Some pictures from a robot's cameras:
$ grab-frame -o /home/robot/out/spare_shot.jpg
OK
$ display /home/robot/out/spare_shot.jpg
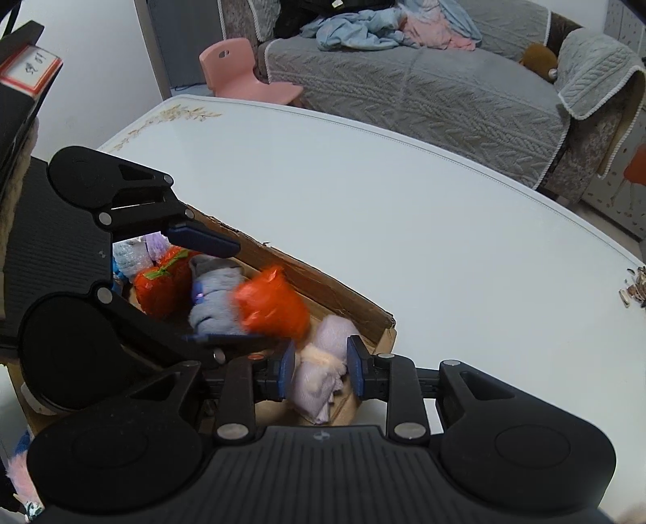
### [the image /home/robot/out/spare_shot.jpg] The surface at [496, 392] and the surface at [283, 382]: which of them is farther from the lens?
The surface at [283, 382].

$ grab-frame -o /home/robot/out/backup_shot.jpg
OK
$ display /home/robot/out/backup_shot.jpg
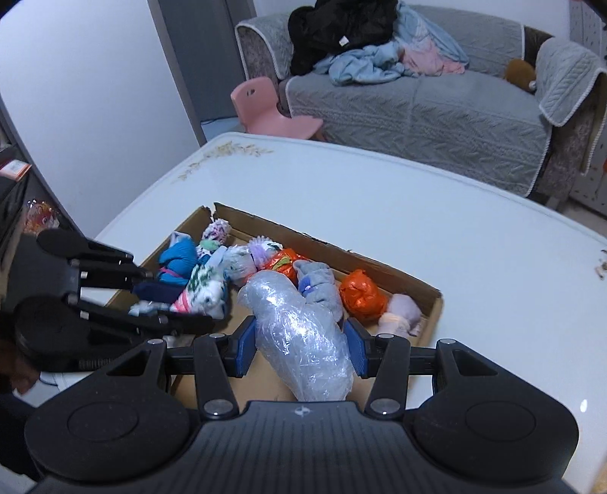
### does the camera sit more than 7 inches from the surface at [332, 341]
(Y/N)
N.

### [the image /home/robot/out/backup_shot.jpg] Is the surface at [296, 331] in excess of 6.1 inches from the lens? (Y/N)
N.

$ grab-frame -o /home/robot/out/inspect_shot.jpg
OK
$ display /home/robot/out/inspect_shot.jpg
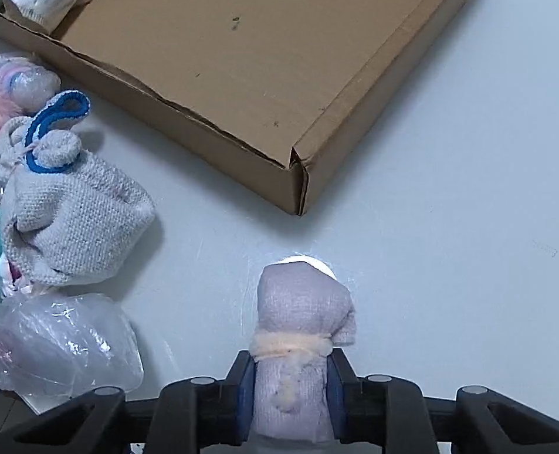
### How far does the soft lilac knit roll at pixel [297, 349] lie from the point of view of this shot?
4.5 inches.

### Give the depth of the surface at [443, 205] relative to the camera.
6.3 inches.

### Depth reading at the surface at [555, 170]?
6.2 inches.

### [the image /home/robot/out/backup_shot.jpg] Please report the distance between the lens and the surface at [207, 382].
2.4 inches.

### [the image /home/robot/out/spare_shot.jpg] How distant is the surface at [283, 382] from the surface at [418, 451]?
2.3 inches.

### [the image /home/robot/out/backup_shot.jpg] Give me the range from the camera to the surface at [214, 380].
2.5 inches.

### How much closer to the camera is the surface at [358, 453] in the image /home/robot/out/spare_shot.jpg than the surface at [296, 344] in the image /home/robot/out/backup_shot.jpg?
2.5 inches.

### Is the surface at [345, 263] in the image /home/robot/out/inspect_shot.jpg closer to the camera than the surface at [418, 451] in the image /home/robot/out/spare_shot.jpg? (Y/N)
N.

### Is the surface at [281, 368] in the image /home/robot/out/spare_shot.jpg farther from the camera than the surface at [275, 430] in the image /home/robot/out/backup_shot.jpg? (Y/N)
Y.

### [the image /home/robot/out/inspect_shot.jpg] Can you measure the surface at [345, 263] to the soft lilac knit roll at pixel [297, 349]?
2.1 inches.

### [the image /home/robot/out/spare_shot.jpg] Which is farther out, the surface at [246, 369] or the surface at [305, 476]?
The surface at [246, 369].

